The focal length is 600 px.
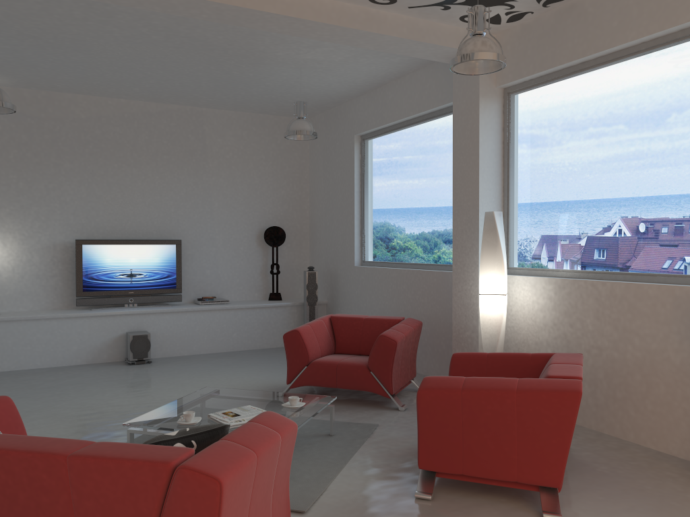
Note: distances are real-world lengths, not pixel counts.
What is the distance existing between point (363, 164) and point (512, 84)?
9.63 feet

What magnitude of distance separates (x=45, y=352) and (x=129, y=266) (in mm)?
1492

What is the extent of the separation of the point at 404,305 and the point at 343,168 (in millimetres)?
2404

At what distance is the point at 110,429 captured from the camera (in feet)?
15.9

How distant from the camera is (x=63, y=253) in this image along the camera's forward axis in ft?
25.9

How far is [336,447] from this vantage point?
4359 mm

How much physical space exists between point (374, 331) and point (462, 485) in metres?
2.54

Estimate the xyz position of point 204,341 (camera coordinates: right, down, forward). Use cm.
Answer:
(-193, 114, 819)

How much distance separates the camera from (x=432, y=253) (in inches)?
271

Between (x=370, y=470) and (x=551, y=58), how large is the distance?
3704 mm

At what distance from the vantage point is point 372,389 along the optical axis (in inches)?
213

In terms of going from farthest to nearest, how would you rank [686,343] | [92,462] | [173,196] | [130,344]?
1. [173,196]
2. [130,344]
3. [686,343]
4. [92,462]

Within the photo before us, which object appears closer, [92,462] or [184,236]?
[92,462]

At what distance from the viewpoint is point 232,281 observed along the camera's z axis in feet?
29.5

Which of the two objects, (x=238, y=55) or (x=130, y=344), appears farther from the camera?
(x=130, y=344)

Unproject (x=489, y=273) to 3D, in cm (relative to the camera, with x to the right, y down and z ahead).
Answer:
(126, 13, 521)

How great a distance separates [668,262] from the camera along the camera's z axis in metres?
4.35

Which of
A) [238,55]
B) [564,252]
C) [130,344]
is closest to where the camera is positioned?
[564,252]

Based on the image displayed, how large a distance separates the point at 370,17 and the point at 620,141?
89.8 inches

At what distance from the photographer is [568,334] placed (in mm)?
5003

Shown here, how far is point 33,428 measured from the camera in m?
4.86

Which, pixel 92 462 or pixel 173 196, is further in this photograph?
pixel 173 196

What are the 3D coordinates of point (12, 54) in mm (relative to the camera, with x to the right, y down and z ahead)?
(-3490, -2147, 6272)
